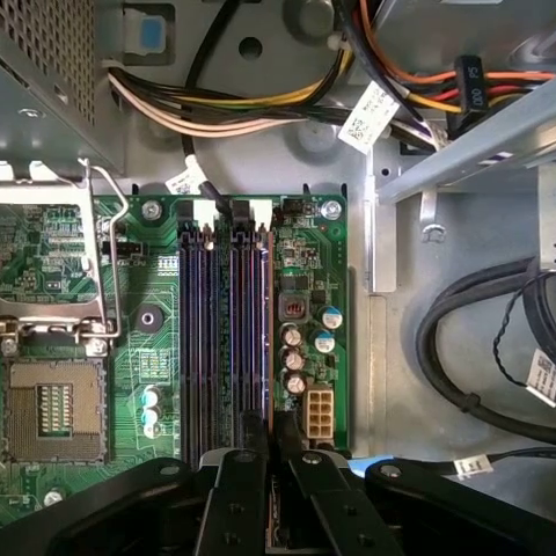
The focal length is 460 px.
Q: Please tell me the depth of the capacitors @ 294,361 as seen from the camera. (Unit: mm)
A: I'd say 172 mm.
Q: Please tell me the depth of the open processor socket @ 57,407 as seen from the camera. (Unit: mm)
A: I'd say 182 mm.
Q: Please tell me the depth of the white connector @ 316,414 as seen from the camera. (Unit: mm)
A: I'd say 174 mm.
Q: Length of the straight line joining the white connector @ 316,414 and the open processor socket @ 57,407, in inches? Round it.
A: Straight line: 4 in.
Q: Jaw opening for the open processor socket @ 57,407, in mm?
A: About 40 mm, judging by the image.
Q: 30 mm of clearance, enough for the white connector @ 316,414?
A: yep
